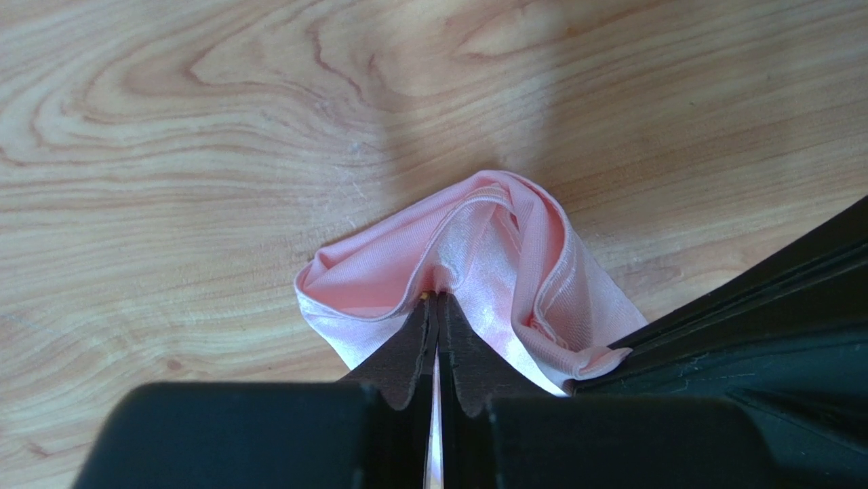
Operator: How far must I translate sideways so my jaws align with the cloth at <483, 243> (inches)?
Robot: 0.6 in to the right
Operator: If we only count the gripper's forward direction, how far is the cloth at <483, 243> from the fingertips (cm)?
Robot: 1.3 cm
